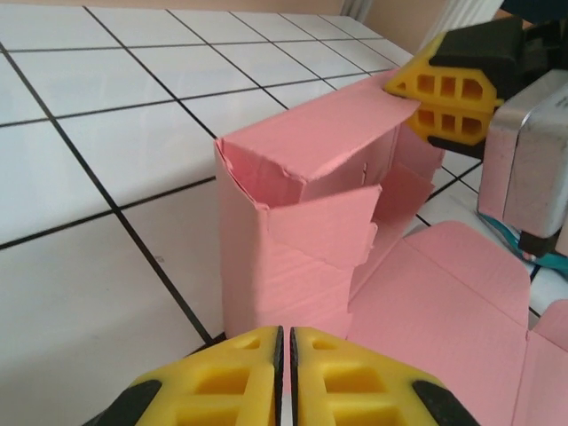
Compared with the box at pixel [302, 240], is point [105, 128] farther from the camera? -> yes
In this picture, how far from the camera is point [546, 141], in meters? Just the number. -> 0.102
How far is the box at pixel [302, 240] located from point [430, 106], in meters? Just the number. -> 0.123
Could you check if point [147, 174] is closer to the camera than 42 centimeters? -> yes
